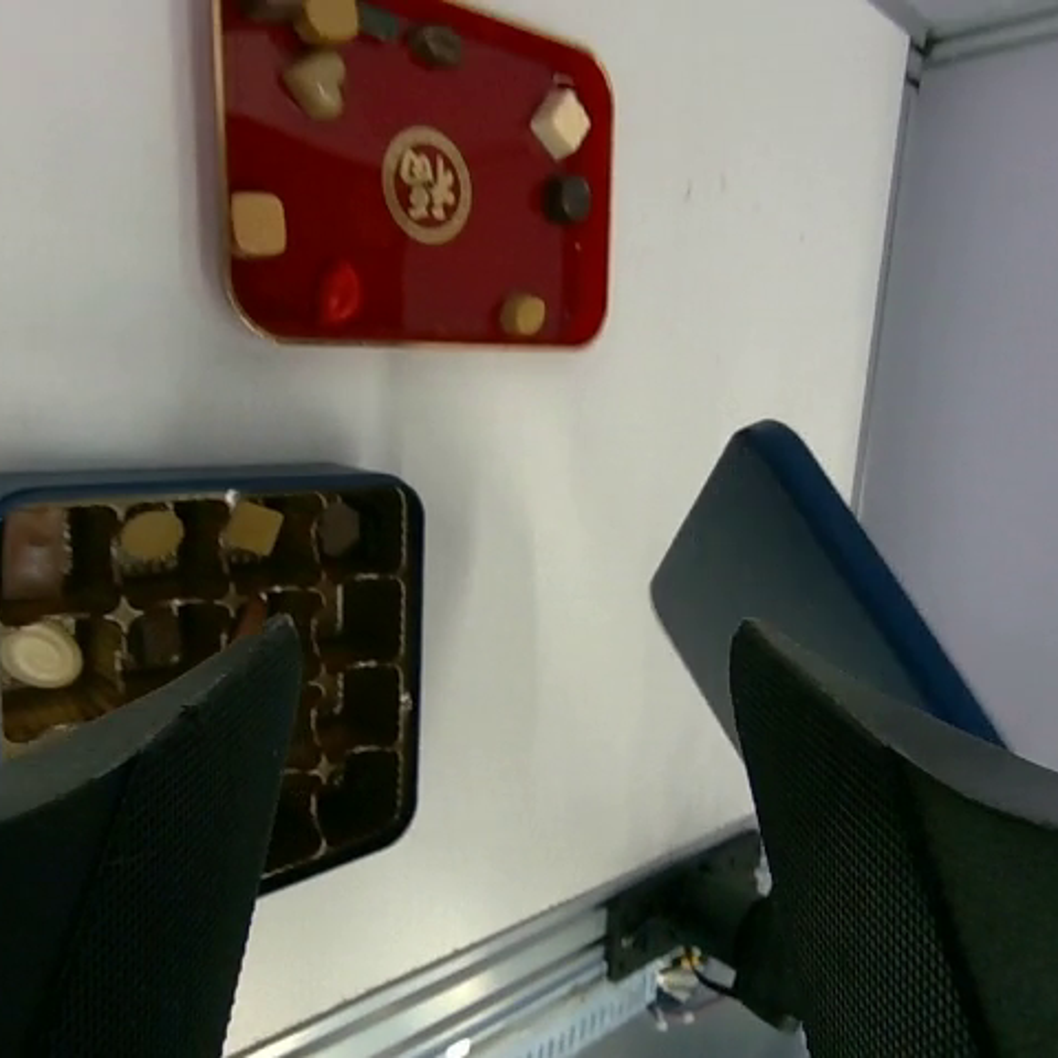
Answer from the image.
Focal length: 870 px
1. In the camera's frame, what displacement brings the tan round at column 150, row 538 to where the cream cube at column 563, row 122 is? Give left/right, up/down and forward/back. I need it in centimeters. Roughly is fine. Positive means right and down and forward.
17, -23, 12
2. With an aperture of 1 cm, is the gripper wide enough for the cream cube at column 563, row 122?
nope
